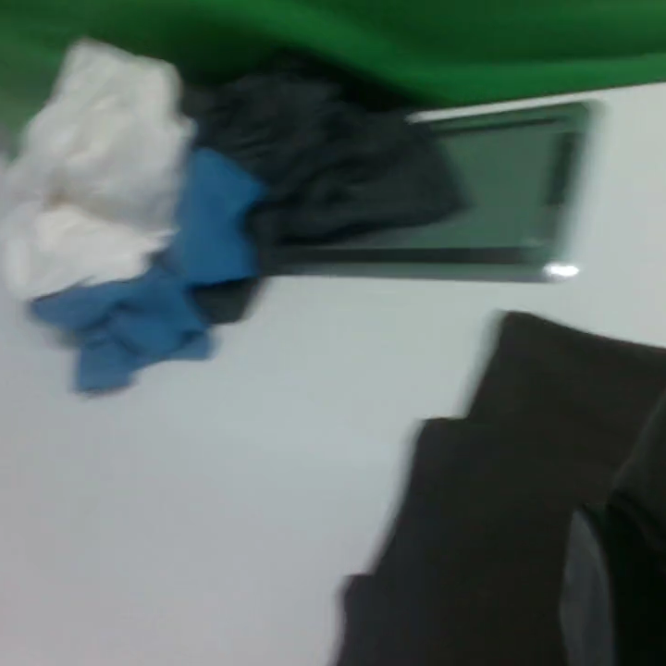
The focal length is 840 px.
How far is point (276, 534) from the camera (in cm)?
51.0
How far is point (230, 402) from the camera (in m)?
0.579
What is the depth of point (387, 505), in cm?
47.0
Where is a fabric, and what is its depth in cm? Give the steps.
Pixel: (96, 169)
Edge pixels: (74, 285), (120, 50)
Size in the image = √((120 - 74)² + (285 - 50)²) = 239 px
True size ≈ 17.7 cm
Depth = focal length × true size / size in the image = 840 × 17.7 / 239 = 62.2 cm
